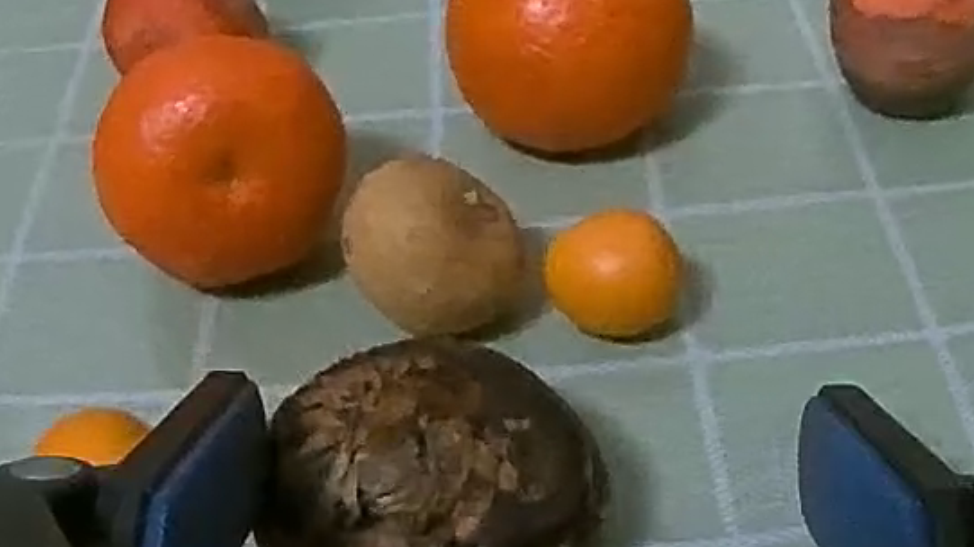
Query: With left and right reversed by mistake, which of the dark brown scaly fruit at column 431, row 488 or the cut brown fruit at column 910, row 27 would be picked as 'the one on the right'?
Result: The dark brown scaly fruit
Query: Suppose I flip the picture like a mirror. Where does the brown round fruit at column 431, row 245 land relative to the cut brown fruit at column 910, row 27: right or left?
Result: Right
Query: If both were the same real size, which would look smaller in the photo: the dark brown scaly fruit at column 431, row 488 or the cut brown fruit at column 910, row 27?
Result: The cut brown fruit
Query: If the robot must leave behind whichever item appears nearer the top of the photo, which of the dark brown scaly fruit at column 431, row 488 or the brown round fruit at column 431, row 245 does it take?
Result: The dark brown scaly fruit
